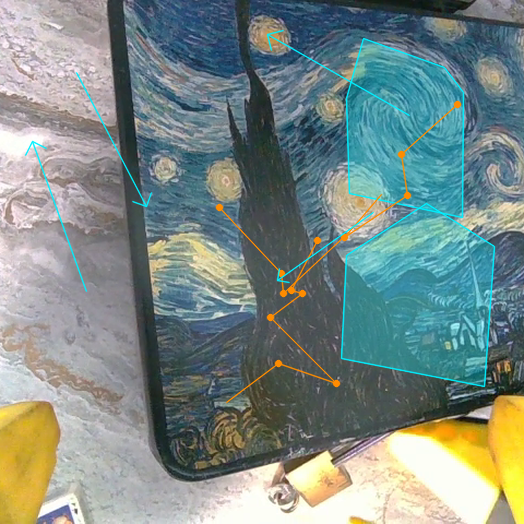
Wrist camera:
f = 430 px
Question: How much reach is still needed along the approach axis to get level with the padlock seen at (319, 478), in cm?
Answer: 8.1 centimetres

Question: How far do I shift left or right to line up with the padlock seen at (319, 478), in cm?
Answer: Right: 2.6 centimetres

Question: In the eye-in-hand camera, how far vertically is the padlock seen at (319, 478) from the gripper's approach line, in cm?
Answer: Down: 12.3 centimetres

